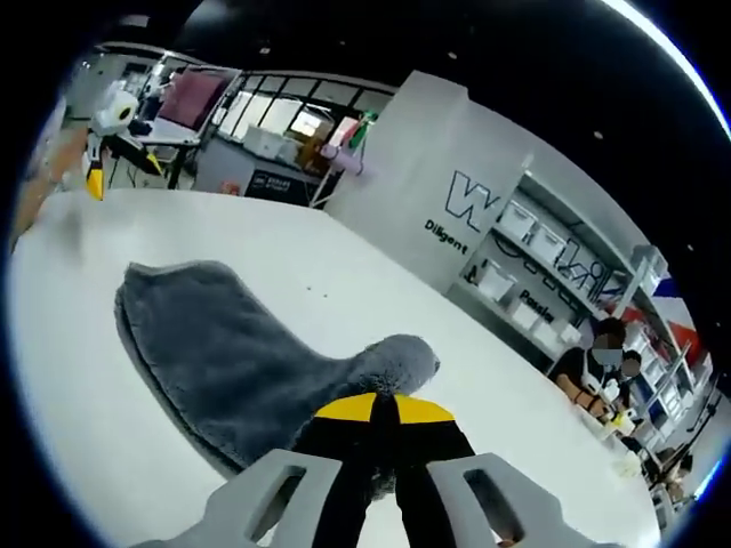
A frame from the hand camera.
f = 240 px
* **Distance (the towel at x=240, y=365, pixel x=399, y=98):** 306.8 centimeters
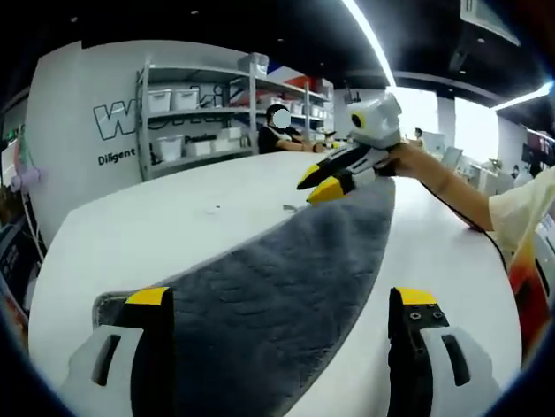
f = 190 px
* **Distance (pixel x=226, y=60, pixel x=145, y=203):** 322.1 centimeters
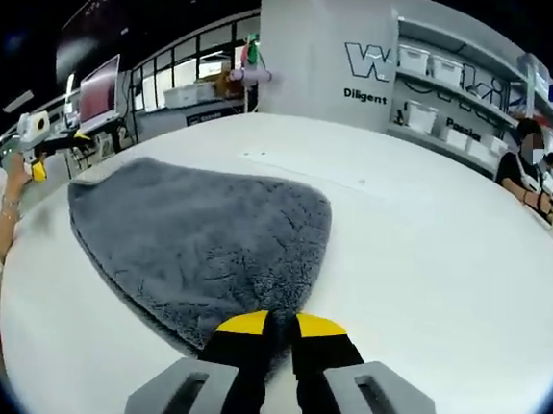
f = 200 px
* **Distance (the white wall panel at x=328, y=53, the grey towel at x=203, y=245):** 266.1 centimeters
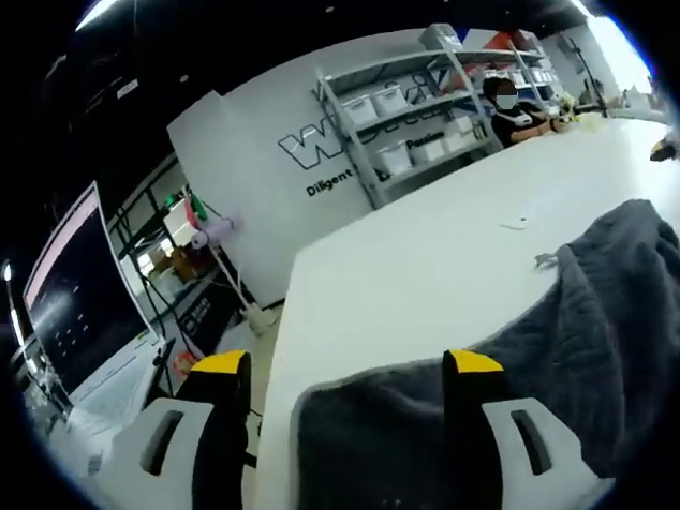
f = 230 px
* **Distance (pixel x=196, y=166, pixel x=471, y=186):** 258.8 centimeters
